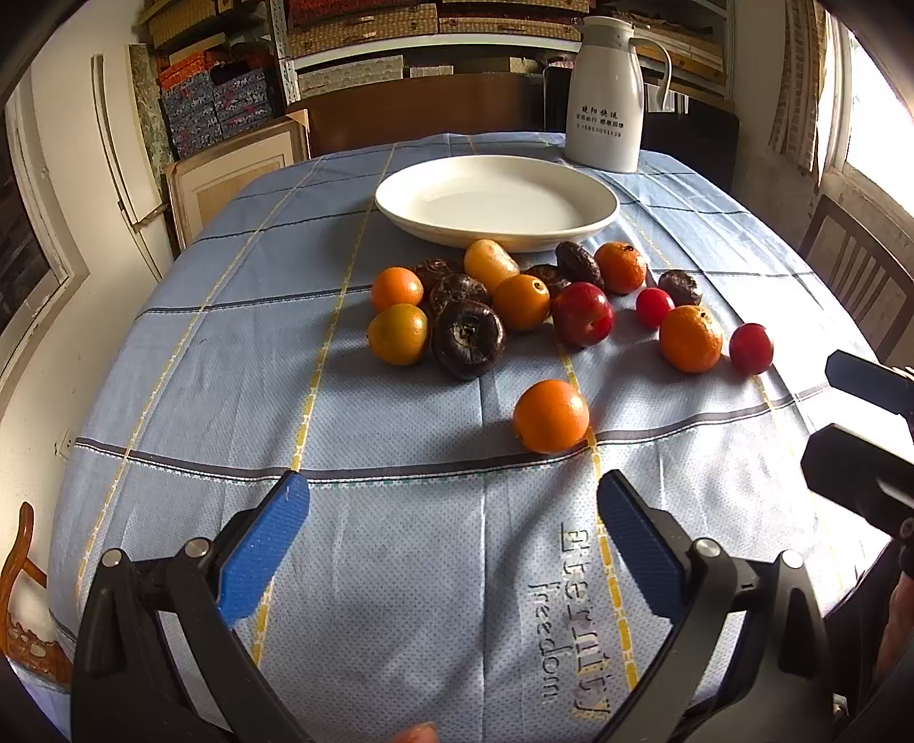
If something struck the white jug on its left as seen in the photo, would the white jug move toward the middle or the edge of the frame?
the edge

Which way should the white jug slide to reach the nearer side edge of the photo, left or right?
right

